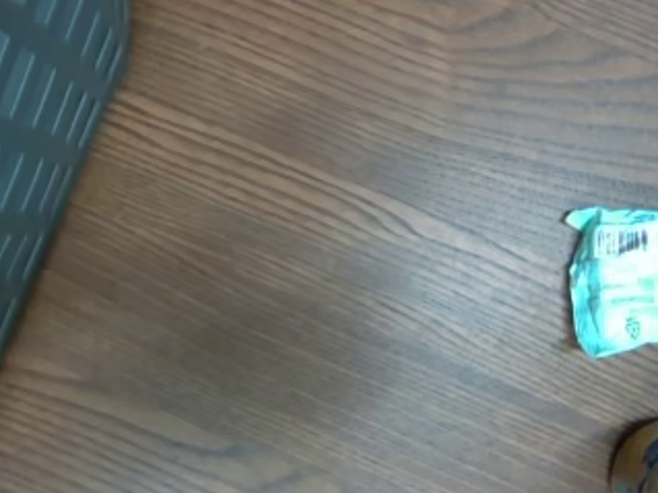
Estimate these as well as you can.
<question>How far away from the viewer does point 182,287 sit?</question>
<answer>Approximately 38.2cm</answer>
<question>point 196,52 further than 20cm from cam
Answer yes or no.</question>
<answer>Yes</answer>
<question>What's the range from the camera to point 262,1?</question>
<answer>Approximately 38.4cm</answer>
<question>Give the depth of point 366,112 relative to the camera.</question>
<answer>Approximately 38.2cm</answer>
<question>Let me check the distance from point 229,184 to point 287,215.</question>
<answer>Approximately 3.7cm</answer>
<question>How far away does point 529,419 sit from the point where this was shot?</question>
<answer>Approximately 37.7cm</answer>
